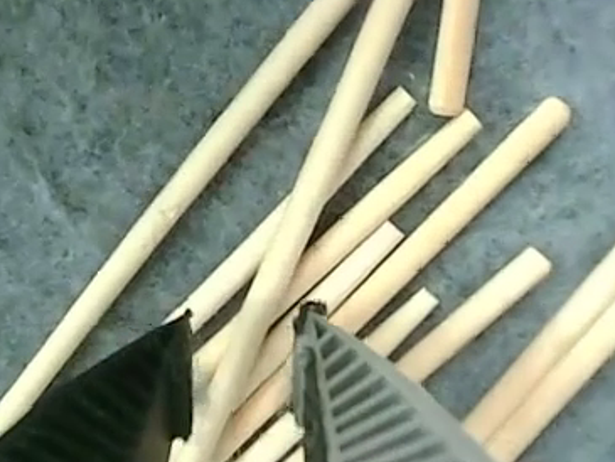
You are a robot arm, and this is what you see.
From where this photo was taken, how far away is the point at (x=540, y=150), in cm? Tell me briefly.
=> Estimated at 13.2cm.
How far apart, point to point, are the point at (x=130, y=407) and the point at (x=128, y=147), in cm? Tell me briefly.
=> Close to 5.0cm.
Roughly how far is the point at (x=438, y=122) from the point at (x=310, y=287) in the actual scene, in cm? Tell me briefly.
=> Approximately 3.7cm.
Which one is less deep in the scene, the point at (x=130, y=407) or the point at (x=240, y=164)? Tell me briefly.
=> Should be the point at (x=130, y=407).
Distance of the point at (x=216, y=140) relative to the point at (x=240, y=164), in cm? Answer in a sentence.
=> That's roughly 0.7cm.
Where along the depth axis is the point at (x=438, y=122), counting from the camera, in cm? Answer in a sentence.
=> That's 13.2cm.
